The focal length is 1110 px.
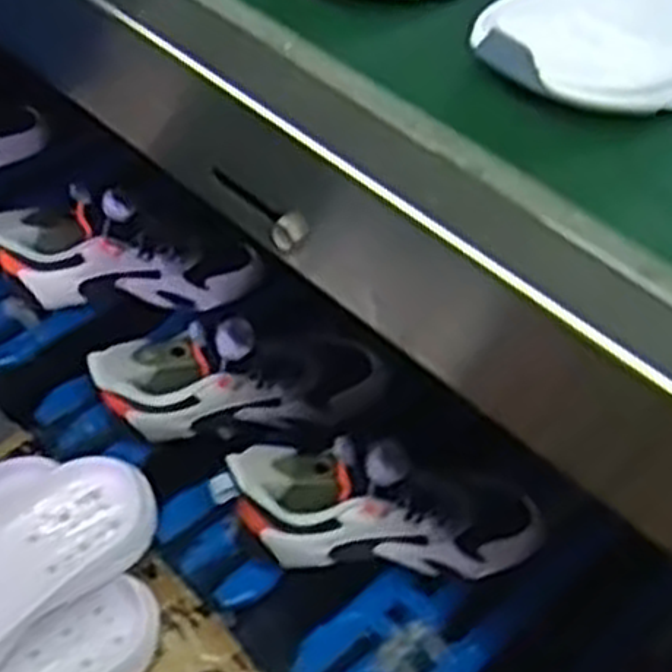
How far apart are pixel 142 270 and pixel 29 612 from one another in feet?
1.030

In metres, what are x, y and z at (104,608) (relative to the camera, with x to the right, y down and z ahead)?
(-0.145, 0.169, 0.696)

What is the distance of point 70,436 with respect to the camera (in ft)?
2.710

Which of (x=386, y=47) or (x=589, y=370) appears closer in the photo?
(x=386, y=47)

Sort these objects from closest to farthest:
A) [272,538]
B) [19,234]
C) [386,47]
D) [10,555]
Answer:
[386,47]
[10,555]
[272,538]
[19,234]

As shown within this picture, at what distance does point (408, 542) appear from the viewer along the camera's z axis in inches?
29.92

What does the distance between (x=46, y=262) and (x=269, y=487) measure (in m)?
0.280

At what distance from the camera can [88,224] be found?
33.91 inches

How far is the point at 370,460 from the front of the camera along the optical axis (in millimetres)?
732

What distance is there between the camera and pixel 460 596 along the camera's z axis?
79.0 cm

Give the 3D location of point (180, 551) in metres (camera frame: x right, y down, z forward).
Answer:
(-0.110, 0.152, 0.789)

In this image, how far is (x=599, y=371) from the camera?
811 mm

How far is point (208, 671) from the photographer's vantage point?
699mm

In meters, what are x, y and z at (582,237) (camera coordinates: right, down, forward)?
(0.099, -0.040, 0.452)

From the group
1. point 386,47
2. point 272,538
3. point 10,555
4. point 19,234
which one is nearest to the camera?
point 386,47

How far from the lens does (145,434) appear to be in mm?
808

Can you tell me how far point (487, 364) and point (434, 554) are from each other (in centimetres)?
14.9

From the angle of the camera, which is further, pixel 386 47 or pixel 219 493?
pixel 219 493

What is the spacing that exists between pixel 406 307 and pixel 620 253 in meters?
0.393

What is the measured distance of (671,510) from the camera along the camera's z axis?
78.0 cm

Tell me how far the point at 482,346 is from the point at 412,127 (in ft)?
1.222

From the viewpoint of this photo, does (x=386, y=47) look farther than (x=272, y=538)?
No

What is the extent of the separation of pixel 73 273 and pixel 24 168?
0.639 feet
